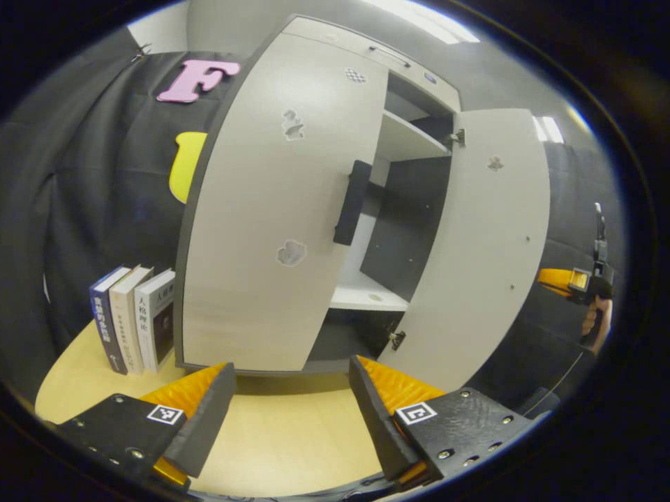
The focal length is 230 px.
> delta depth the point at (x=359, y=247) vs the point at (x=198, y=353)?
0.441 metres.
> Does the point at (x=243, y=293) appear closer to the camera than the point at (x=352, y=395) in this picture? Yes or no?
Yes.
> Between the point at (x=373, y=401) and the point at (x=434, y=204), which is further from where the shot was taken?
The point at (x=434, y=204).
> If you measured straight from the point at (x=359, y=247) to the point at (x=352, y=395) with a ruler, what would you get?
0.540 metres.
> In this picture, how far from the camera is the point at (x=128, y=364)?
0.270 metres.
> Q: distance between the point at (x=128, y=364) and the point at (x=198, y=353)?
0.217 metres.
